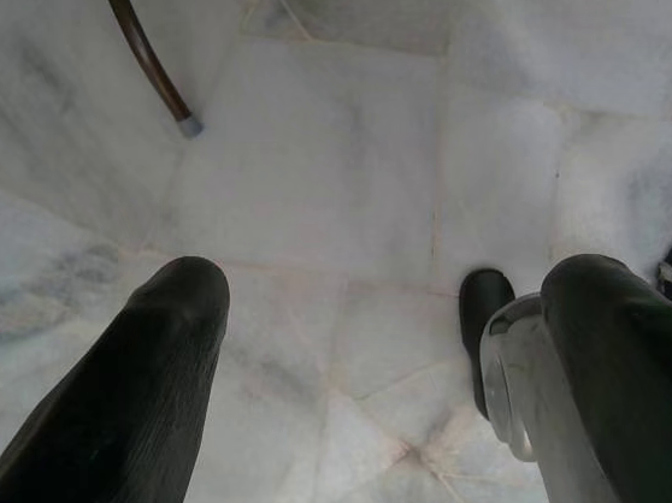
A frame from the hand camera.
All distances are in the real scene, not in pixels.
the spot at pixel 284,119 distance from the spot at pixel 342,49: 11.0 cm
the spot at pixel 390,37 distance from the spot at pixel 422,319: 35.0 cm
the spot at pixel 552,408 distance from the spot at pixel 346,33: 58.5 cm
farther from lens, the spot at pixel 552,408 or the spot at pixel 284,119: The spot at pixel 284,119
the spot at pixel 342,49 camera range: 60.2 cm
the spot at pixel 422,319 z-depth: 61.8 cm
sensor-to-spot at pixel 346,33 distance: 60.0 cm
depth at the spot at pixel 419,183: 60.7 cm
